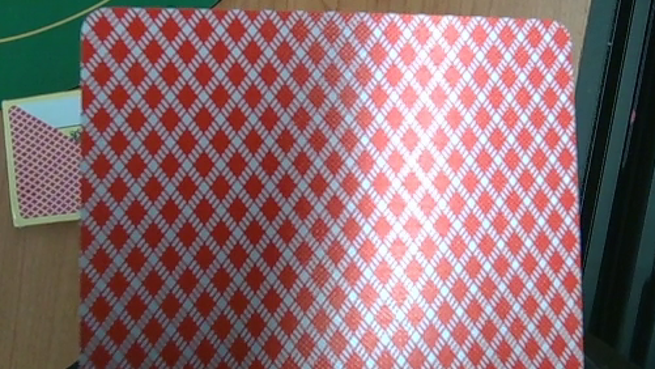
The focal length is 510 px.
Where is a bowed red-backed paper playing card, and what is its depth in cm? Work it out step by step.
Pixel: (331, 259)
Endpoints: (83, 236), (577, 236)
Apparent size = 577 - 83 = 494 px
True size ≈ 6.3 cm
Depth = focal length * true size / apparent size = 510 * 6.3 / 494 = 6.5 cm
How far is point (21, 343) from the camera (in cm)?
27.7
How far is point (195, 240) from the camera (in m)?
0.06
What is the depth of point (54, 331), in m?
0.28
